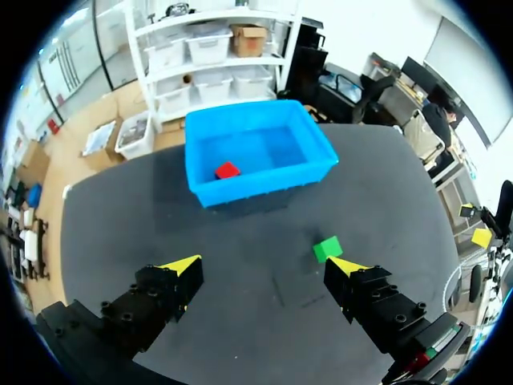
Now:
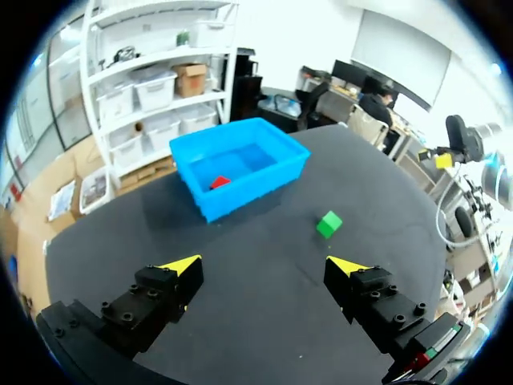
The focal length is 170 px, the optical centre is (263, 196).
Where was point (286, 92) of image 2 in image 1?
[351, 74]
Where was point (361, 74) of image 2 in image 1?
[431, 81]
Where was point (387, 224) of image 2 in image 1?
[395, 265]
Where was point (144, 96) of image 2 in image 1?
[196, 51]
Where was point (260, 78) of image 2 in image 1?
[326, 53]
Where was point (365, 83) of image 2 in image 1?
[434, 91]
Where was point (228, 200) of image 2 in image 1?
[227, 193]
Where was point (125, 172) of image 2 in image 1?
[168, 119]
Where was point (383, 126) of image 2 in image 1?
[440, 143]
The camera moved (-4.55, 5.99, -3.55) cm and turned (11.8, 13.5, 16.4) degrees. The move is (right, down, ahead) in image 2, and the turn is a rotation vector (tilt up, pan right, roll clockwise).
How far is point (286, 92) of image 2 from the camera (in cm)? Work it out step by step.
Same point in image 1: (351, 74)
Lens distortion: too large to triangulate
Depth ≈ 195.5 cm
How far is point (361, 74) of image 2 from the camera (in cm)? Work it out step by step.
Same point in image 1: (431, 81)
Lens distortion: too large to triangulate
Depth ≈ 184.5 cm
